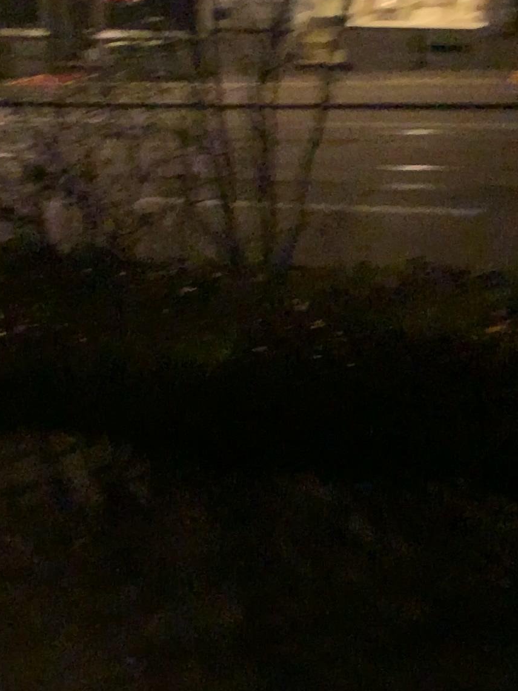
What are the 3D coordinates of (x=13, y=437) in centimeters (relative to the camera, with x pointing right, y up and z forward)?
(-95, -35, 364)

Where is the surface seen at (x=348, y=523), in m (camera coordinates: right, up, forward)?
(0.28, -0.55, 2.99)

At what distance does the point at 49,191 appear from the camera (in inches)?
159

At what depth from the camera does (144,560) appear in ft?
9.17

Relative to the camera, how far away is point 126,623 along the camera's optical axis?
249cm

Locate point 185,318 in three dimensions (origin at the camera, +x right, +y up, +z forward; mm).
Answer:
(-318, 115, 4143)

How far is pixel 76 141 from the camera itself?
13.3 ft

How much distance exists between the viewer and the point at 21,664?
2322mm

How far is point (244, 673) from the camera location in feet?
7.55

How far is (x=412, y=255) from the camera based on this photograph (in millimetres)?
4258

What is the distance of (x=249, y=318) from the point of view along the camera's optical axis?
4.17 m

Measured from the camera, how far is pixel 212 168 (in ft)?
13.3
